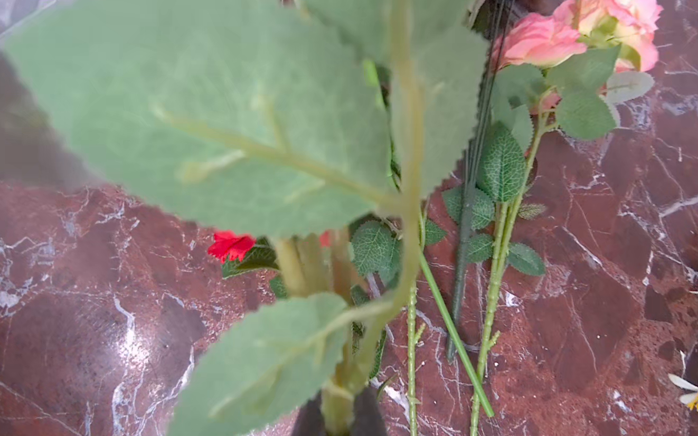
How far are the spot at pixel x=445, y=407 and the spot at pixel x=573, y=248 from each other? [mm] Approx. 159 millimetres.
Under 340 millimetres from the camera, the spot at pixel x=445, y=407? Yes.
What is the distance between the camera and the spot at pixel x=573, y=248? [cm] Approx. 29.6 centimetres.
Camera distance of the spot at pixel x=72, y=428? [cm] Approx. 23.3 centimetres.
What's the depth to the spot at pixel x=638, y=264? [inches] Approx. 11.9 inches.
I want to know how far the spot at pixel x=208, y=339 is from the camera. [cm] Approx. 25.0 centimetres.
